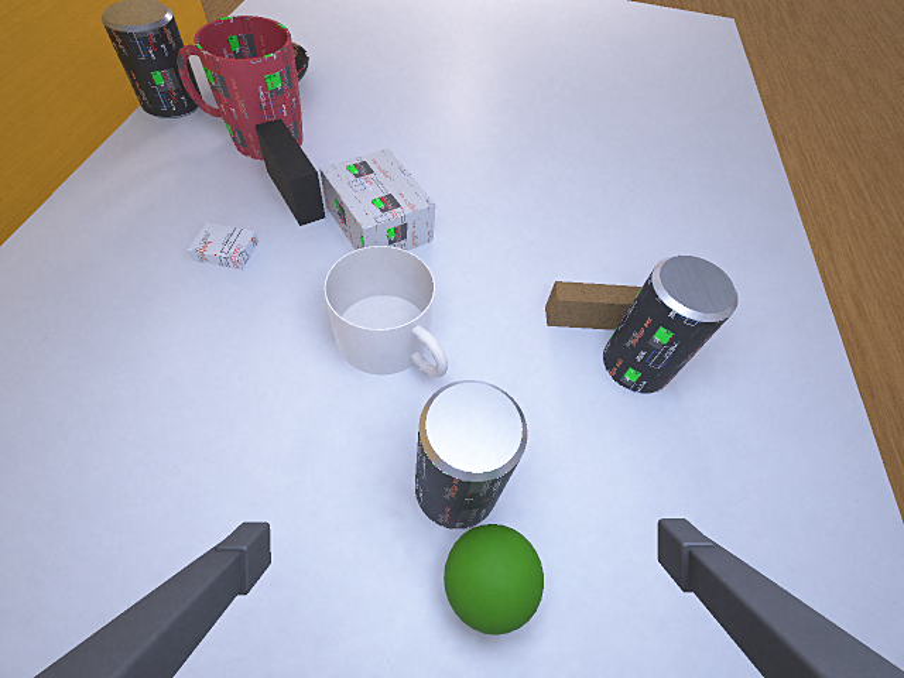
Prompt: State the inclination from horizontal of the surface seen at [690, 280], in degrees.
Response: Roughly 0 degrees

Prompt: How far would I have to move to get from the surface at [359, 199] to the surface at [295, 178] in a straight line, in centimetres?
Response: Roughly 6.7 cm

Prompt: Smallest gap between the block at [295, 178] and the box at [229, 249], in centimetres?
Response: Roughly 4.7 cm

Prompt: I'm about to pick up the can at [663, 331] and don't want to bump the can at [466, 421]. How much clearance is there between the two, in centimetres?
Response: Roughly 14.7 cm

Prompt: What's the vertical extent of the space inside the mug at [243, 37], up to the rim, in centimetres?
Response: Roughly 11.7 cm

